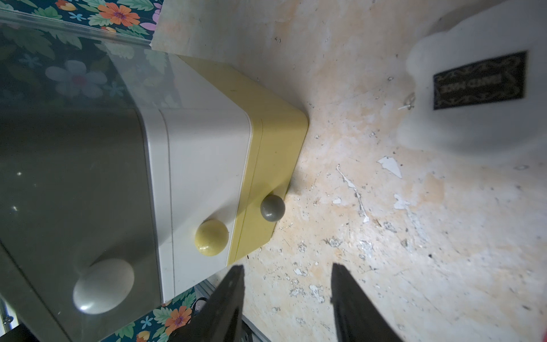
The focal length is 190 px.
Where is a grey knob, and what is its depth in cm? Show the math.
Position in the image: (272, 207)
Edge pixels: (261, 202), (284, 214)
Apparent span = sqrt((284 - 261)**2 + (214 - 202)**2) = 26 px
Physical span ~ 2.8 cm
Depth = focal length * physical span / apparent span = 190 * 2.8 / 26 = 20.5 cm
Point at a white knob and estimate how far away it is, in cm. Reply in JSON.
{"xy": [103, 285], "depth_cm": 12.0}
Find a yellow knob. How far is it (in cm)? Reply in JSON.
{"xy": [211, 236], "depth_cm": 16.6}
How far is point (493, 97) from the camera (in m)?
0.083
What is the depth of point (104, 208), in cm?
11.2
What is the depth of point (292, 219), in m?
0.255
